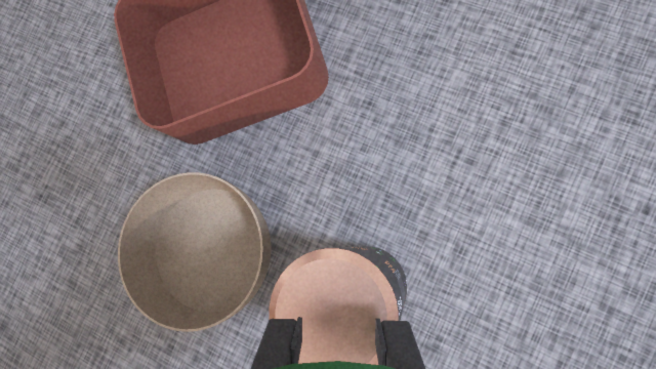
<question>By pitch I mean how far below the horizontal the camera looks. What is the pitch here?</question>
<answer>76 degrees</answer>
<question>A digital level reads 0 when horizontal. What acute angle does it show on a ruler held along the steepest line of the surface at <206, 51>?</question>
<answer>0 degrees</answer>
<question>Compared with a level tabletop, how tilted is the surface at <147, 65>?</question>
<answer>90 degrees</answer>
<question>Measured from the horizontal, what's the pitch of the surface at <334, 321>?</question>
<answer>0 degrees</answer>
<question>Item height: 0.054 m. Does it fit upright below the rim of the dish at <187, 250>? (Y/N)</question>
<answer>N</answer>
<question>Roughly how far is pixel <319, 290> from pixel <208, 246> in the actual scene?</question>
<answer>0.170 m</answer>
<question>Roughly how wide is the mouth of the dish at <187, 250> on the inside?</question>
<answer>0.100 m</answer>
